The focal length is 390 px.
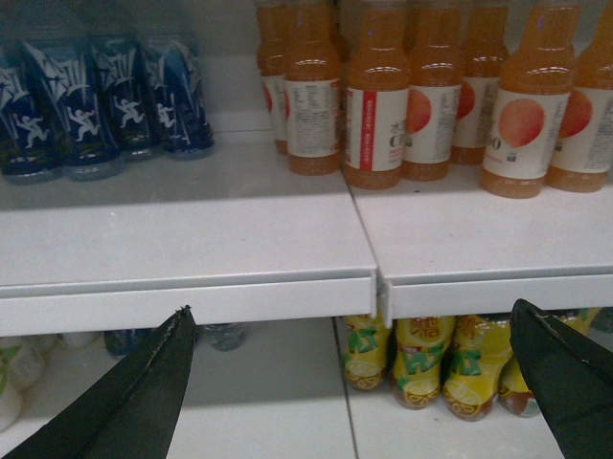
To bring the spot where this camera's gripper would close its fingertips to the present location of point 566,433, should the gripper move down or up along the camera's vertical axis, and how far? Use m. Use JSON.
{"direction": "down", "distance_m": 0.019}

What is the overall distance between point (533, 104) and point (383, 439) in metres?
0.417

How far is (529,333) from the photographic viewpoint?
9.3cm

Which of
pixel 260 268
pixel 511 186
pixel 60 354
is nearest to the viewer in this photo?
pixel 260 268

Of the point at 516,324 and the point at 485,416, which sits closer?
the point at 516,324

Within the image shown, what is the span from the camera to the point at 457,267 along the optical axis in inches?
11.80

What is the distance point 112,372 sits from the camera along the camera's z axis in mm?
74

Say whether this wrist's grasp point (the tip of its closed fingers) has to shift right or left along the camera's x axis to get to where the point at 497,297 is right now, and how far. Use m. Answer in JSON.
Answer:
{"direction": "right", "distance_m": 0.133}

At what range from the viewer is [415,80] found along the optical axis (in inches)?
15.39

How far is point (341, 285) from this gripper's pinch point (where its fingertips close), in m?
0.188

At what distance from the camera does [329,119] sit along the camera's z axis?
16.51 inches

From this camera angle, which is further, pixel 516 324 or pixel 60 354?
pixel 60 354

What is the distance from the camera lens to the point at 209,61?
50.5cm

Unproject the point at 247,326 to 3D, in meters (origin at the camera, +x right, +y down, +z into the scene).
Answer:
(-0.119, 0.148, 0.663)

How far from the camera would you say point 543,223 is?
35.7cm

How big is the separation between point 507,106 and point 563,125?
0.077 metres

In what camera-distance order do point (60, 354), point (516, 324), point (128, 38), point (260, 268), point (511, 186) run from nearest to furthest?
point (516, 324), point (260, 268), point (511, 186), point (128, 38), point (60, 354)

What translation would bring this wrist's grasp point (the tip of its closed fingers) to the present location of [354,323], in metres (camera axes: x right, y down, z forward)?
(0.039, 0.081, 0.382)

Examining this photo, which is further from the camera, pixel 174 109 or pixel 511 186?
pixel 174 109

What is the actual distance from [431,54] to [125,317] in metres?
0.370

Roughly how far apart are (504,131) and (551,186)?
0.099 metres

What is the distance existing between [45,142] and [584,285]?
571 mm

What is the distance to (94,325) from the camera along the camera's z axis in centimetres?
29.0

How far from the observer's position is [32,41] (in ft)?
1.245

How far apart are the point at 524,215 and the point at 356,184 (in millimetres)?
171

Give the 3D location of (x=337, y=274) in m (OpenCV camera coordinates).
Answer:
(0.016, 0.025, 0.289)

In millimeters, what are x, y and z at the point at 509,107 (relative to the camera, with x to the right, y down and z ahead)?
(182, -127, 362)
